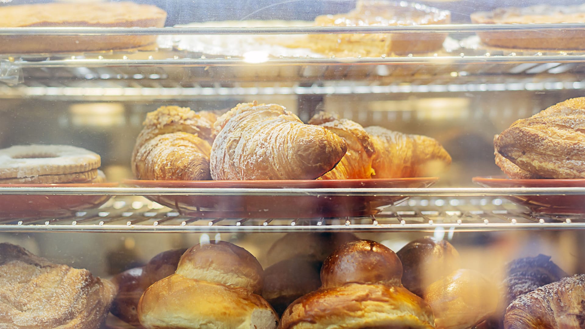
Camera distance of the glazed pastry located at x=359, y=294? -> Roughly 332 mm from the viewpoint.
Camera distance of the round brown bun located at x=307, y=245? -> Roughly 454 mm from the viewpoint.
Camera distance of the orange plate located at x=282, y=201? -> Roughly 365 mm from the viewpoint.
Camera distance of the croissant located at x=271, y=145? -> Roughly 353 mm from the viewpoint.
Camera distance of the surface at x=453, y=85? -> Roughly 516 mm from the viewpoint.
